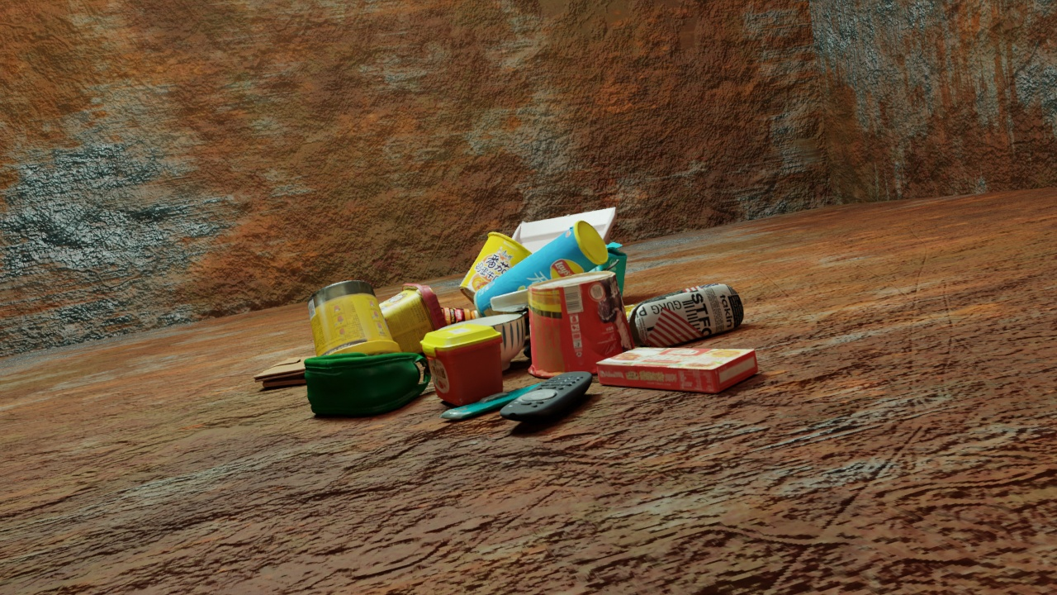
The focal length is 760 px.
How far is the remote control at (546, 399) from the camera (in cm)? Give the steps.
Opposite edges: (505, 418), (592, 375)
Real span across the line of sight: about 9.4 cm
Span in pixels = sqrt((592 - 505)^2 + (418 - 375)^2) = 97 px
Distance from the camera = focal length * real span / span in pixels = 760 * 9.4 / 97 = 73.6 cm
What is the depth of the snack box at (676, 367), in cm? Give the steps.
Opposite edges: (597, 370), (758, 370)
Real span across the line of sight: about 16.6 cm
Span in pixels = 758 - 597 = 161 px
Distance from the camera = focal length * real span / span in pixels = 760 * 16.6 / 161 = 78.4 cm
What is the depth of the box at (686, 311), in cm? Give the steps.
Opposite edges: (630, 331), (741, 301)
Real span across the line of sight: about 15.2 cm
Span in pixels = sqrt((741 - 630)^2 + (331 - 301)^2) = 115 px
Distance from the camera = focal length * real span / span in pixels = 760 * 15.2 / 115 = 100.5 cm
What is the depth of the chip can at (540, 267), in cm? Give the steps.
Opposite edges: (473, 301), (604, 242)
Real span across the line of sight: about 21.3 cm
Span in pixels = sqrt((604 - 473)^2 + (301 - 242)^2) = 144 px
Distance from the camera = focal length * real span / span in pixels = 760 * 21.3 / 144 = 112.4 cm
